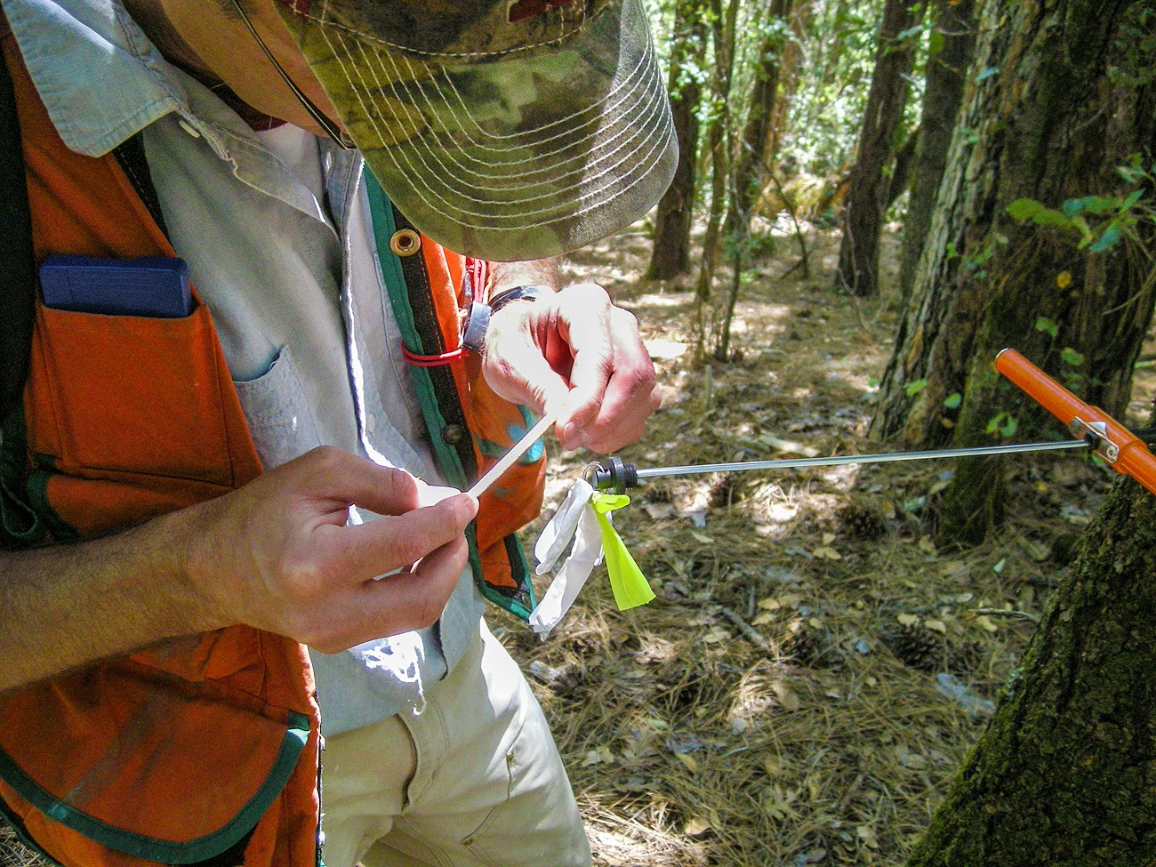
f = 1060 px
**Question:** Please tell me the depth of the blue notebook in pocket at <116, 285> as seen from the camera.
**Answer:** The blue notebook in pocket at <116, 285> sits about 582 millimeters away.

